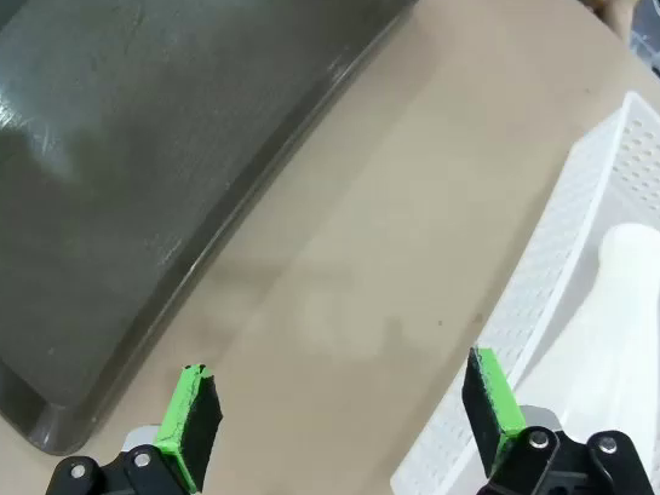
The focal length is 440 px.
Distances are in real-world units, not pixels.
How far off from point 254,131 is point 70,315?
0.15m

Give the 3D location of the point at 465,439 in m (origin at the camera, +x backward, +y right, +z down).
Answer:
(-0.181, 0.062, 0.088)

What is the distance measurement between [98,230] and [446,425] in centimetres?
22.7

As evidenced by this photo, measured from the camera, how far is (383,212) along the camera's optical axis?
258 millimetres

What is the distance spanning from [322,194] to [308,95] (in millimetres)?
63

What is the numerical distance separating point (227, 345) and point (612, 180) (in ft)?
0.97

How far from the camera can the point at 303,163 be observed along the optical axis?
10.10 inches

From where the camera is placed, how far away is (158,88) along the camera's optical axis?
24.7cm

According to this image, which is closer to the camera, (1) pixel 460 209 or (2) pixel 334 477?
(2) pixel 334 477

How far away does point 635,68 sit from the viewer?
30.7 cm

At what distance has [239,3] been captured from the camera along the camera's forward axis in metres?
0.26

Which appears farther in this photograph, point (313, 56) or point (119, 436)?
point (313, 56)

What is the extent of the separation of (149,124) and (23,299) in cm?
13.3

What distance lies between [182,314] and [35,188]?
126mm

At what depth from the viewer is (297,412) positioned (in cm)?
23.7

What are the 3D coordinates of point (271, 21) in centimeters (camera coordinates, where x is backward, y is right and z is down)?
(-26.1, -3.8, -14.9)

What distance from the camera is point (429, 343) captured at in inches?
9.87

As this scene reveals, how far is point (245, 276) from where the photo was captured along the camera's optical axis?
0.800 ft

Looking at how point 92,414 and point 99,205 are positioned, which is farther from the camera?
point 99,205

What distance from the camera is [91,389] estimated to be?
222 mm

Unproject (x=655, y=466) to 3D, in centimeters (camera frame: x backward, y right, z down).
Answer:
(-24.0, 25.2, 16.6)
